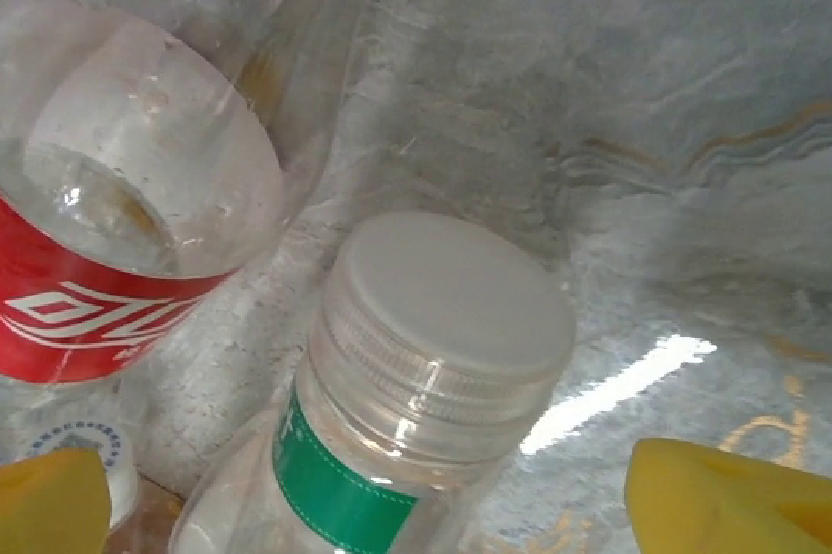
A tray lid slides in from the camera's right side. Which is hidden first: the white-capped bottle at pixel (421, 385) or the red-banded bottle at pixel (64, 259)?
the white-capped bottle
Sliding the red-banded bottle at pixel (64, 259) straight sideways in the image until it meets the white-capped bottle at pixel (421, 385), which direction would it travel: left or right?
right
